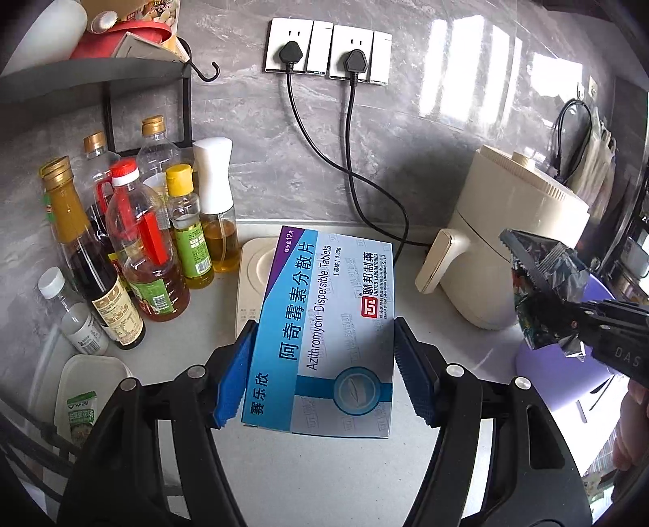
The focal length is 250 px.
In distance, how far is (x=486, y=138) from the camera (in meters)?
0.36

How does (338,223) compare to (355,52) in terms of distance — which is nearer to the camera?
(355,52)

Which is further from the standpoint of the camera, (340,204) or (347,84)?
(340,204)

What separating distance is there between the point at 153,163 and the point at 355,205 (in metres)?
0.32

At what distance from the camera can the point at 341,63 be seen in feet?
0.87

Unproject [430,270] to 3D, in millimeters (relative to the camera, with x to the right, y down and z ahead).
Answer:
(155, 16, 339)

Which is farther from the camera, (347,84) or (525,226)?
(347,84)

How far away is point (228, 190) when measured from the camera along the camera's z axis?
0.32 m

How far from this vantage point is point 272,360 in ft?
0.32

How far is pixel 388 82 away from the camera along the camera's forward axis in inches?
11.61

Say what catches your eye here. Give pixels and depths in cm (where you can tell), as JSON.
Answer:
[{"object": "medicine box", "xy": [325, 324], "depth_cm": 11.0}, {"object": "counter", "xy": [316, 478]}]

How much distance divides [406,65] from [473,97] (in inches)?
5.43

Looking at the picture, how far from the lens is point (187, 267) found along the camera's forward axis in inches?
12.49

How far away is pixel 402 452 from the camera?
0.20 m

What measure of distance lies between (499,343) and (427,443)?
0.22 metres

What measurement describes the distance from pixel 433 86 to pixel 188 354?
20.58 inches

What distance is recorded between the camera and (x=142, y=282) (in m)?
0.24

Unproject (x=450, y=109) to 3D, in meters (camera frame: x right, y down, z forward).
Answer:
(0.213, -0.253, 0.323)
